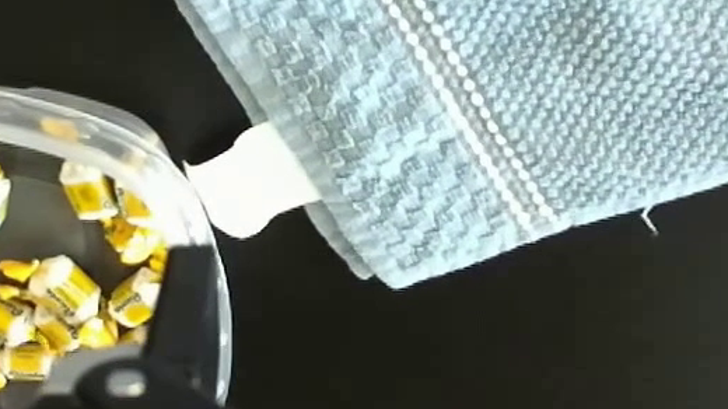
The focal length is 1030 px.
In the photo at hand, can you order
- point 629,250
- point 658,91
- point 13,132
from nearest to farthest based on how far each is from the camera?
point 13,132 < point 658,91 < point 629,250

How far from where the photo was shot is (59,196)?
369 millimetres

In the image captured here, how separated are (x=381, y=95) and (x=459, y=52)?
2.9 centimetres

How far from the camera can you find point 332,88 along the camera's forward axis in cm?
33.0

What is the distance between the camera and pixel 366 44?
12.81 inches

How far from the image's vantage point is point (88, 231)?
1.239 feet

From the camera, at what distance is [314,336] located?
404mm

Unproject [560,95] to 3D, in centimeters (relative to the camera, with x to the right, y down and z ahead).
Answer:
(6.2, -3.5, 33.2)

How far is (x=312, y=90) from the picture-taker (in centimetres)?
33.2

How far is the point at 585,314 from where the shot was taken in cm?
38.8

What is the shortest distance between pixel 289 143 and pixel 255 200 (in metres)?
0.029

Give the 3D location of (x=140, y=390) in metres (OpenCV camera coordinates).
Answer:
(-0.025, 0.021, 0.113)

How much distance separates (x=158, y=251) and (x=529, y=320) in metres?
0.142

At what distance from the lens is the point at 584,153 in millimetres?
343

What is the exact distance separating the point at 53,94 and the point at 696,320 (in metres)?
0.245

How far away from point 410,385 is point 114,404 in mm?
313

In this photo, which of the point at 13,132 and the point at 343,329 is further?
the point at 343,329

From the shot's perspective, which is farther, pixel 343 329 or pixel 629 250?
pixel 343 329

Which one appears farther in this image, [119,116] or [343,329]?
[343,329]

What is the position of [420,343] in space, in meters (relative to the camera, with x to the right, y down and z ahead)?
(0.022, 0.054, 0.402)

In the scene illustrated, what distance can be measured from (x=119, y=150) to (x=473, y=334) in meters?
0.153

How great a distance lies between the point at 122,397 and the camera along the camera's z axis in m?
0.111

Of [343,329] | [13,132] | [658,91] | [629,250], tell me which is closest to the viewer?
[13,132]
